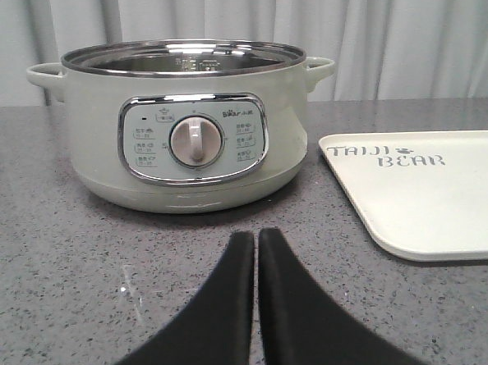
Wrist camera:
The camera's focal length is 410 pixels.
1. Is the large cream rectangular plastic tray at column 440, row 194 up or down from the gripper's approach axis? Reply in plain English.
To aim directly at the large cream rectangular plastic tray at column 440, row 194, the end effector must shift, in its own frame, down.
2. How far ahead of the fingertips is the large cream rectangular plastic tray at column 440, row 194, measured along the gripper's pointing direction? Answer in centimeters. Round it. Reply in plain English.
The gripper's remaining advance to be level with the large cream rectangular plastic tray at column 440, row 194 is 26 centimeters.
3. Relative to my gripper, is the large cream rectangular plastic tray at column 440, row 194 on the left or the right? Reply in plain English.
Relative to my fingers, the large cream rectangular plastic tray at column 440, row 194 is on my right.
